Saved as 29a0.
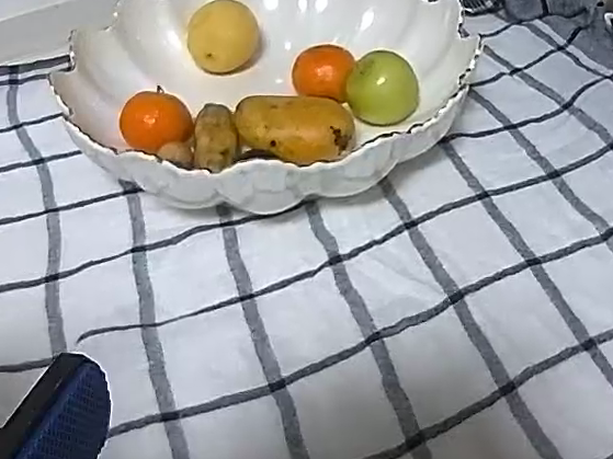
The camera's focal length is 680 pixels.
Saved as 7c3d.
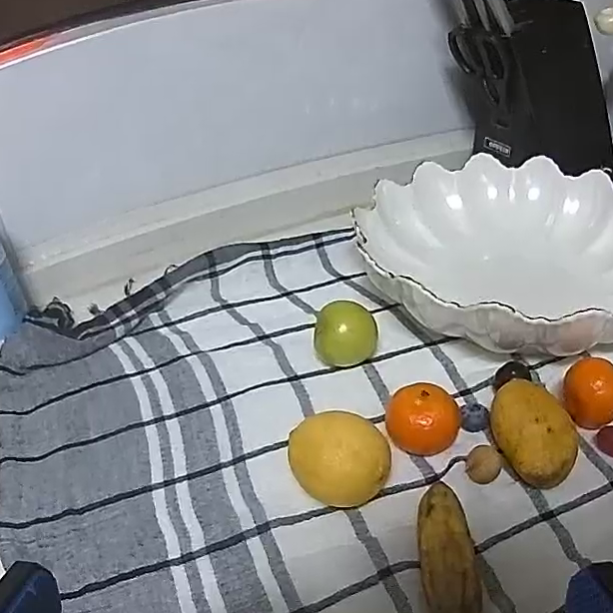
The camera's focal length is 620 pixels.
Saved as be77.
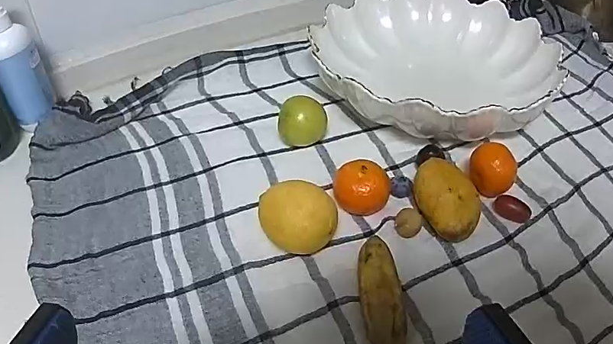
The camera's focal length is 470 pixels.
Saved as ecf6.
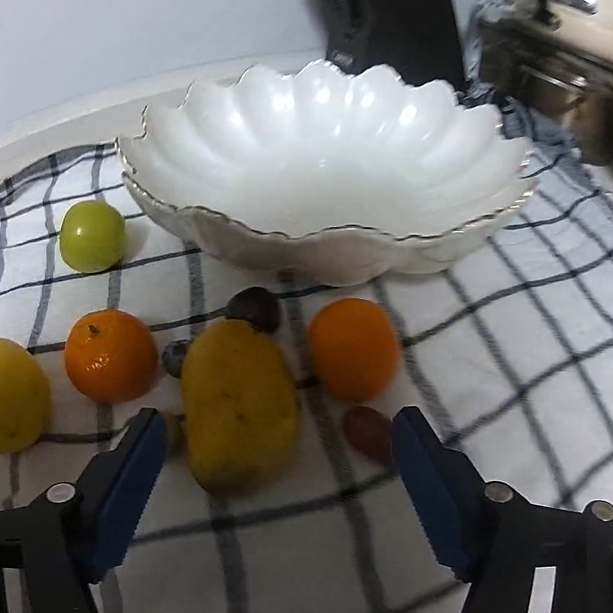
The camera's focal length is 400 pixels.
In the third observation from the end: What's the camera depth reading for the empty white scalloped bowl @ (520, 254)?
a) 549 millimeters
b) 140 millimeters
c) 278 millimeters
a) 549 millimeters
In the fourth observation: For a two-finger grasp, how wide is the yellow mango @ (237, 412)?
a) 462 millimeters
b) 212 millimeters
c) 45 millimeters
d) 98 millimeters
c) 45 millimeters
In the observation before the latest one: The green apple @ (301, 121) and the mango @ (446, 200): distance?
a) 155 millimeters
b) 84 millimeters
a) 155 millimeters
